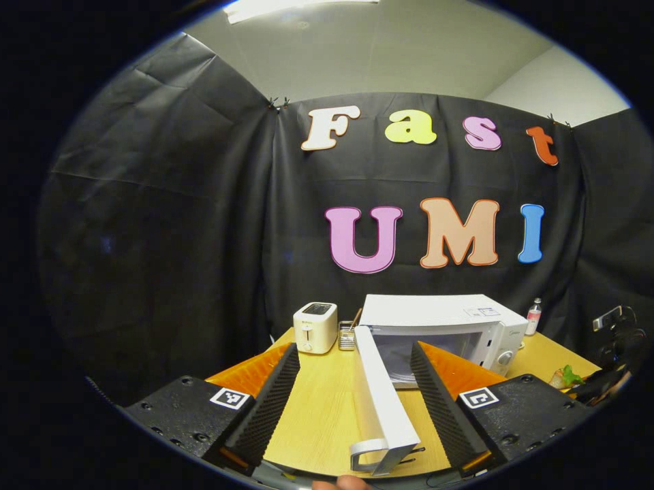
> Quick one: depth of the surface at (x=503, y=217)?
697 mm
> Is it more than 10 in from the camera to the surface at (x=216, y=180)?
yes
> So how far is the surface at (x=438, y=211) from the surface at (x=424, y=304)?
448 mm
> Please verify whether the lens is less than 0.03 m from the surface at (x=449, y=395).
no
